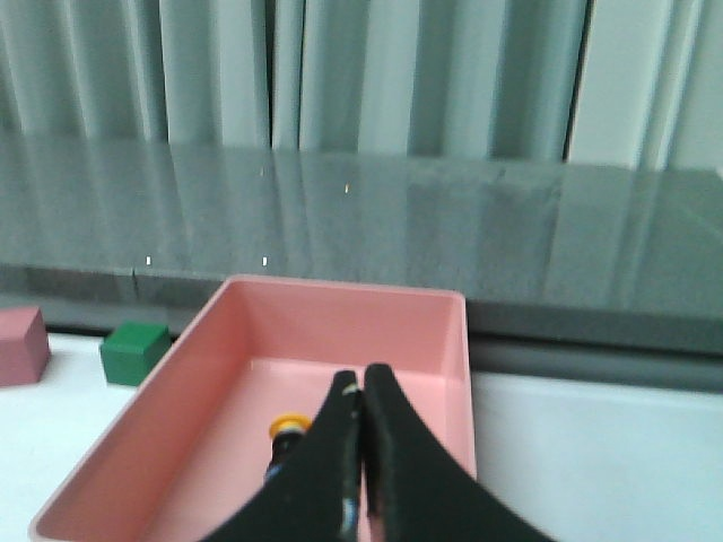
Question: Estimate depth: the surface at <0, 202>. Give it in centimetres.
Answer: Around 79.0 cm

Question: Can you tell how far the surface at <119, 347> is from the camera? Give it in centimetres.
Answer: Around 53.8 cm

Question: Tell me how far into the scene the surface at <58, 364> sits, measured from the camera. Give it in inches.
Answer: Around 23.4 in

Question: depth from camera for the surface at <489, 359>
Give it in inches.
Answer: Around 22.9 in

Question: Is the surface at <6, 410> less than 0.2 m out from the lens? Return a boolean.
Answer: False

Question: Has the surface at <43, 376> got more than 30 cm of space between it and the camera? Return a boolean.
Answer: True

